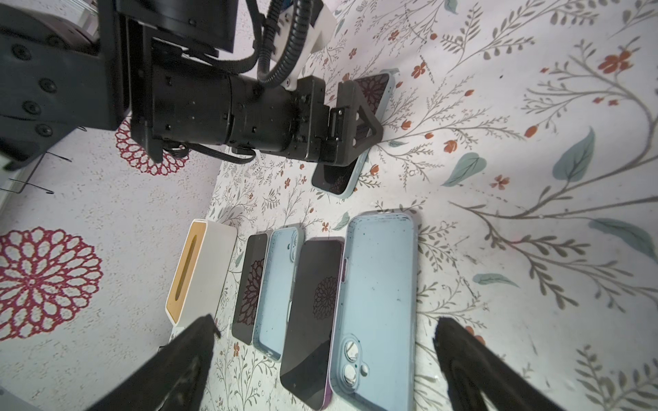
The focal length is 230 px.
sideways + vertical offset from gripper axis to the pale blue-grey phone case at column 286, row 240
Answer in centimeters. 6 to the left; 11 down
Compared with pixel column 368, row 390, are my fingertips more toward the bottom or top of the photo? top
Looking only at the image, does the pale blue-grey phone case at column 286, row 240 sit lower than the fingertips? no
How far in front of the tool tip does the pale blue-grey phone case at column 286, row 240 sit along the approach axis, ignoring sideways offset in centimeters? 21
